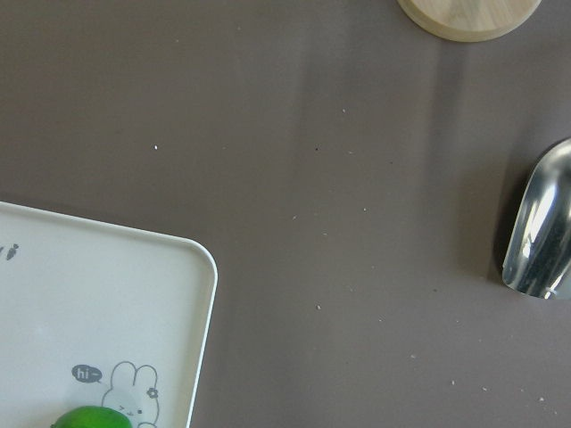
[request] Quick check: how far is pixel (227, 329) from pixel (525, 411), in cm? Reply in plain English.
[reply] The estimated distance from pixel (525, 411) to pixel (227, 329) is 28.0cm.
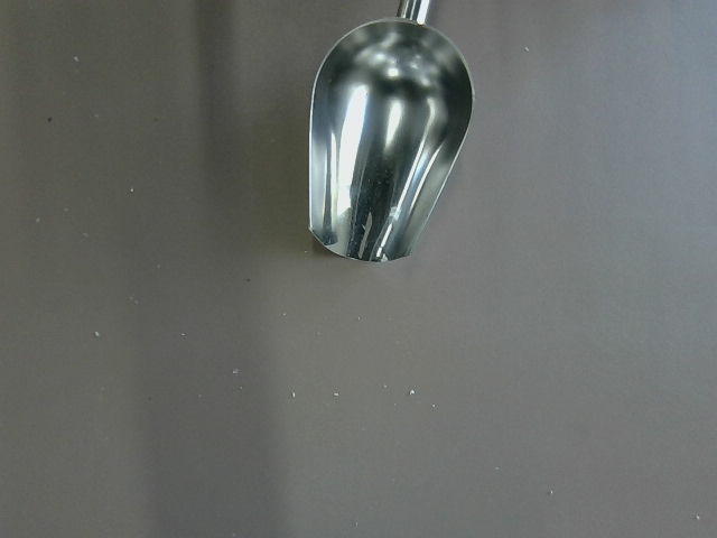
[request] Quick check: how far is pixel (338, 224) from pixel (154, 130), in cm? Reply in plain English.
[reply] The estimated distance from pixel (154, 130) to pixel (338, 224) is 13.9cm.
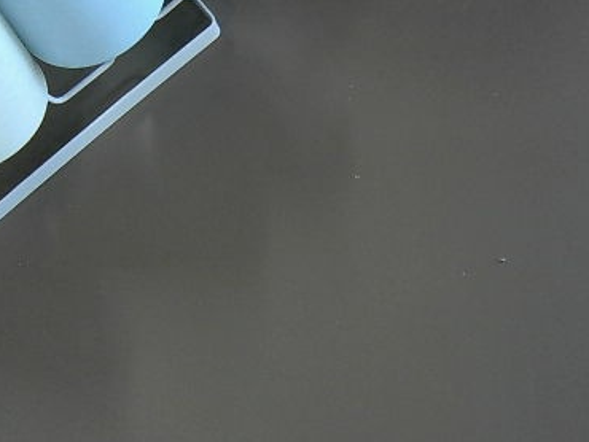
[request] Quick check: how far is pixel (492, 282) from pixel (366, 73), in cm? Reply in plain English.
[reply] The estimated distance from pixel (366, 73) to pixel (492, 282) is 13.5cm.
